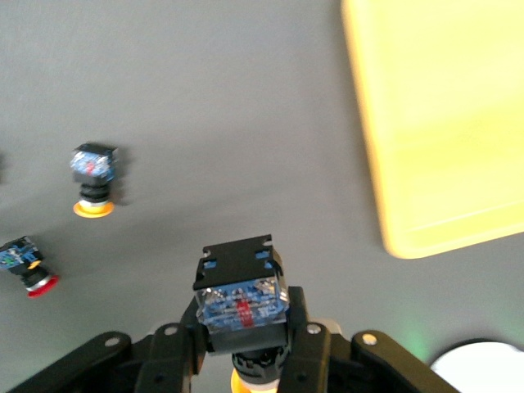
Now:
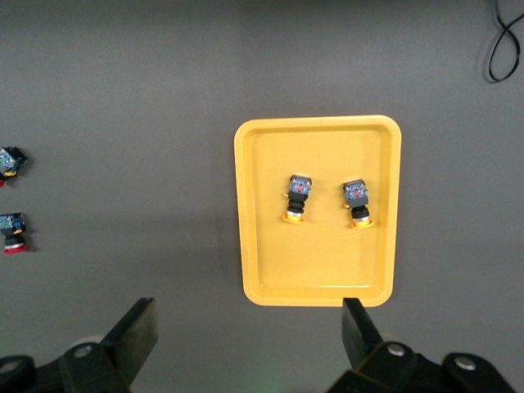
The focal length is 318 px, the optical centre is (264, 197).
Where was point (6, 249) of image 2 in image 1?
[30, 291]
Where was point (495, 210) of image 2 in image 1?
out of view
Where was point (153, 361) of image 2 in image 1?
hidden
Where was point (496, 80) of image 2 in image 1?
out of view
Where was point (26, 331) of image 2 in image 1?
hidden
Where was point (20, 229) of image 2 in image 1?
[36, 260]
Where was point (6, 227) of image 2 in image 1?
[15, 263]
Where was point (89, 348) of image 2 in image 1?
on the gripper
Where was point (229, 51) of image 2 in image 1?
out of view
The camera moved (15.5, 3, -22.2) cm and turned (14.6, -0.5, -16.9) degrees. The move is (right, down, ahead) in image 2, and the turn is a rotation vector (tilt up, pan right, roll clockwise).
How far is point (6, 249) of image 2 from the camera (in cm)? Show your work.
Same point in image 1: (30, 291)
Lens distortion: small
Without the rotation = (30, 291) rotated by (-14.6, 0.5, 16.9) degrees = (-16, 304)
Shift in y = 304 - 249 = 55 px
Pixels from centre = 304 - 197 = 107 px
Depth = (focal length * move down - pixels from centre * move ahead) / shift = (318 * 3 - 107 * (-22.2)) / 55 = (954 - (-2375.4)) / 55 = 3329.4 / 55 = 60.5 cm
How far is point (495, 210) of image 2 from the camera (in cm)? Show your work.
Same point in image 1: out of view, so can't triangulate
Depth ~ 53.3 cm
